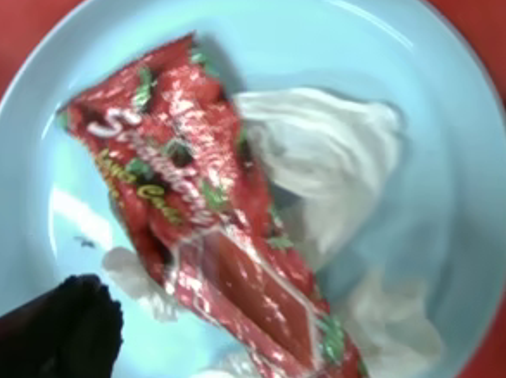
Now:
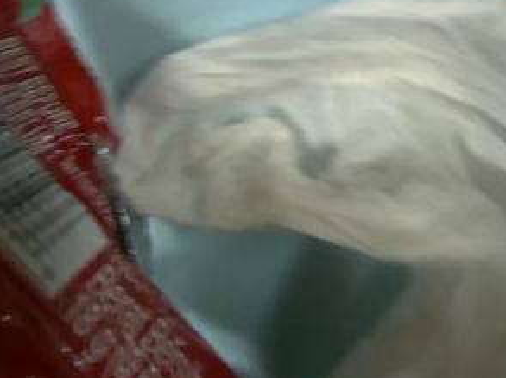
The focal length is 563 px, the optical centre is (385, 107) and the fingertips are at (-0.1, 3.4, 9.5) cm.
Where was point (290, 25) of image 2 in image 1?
[280, 94]
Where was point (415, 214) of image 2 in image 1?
[315, 181]
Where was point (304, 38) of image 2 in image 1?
[284, 102]
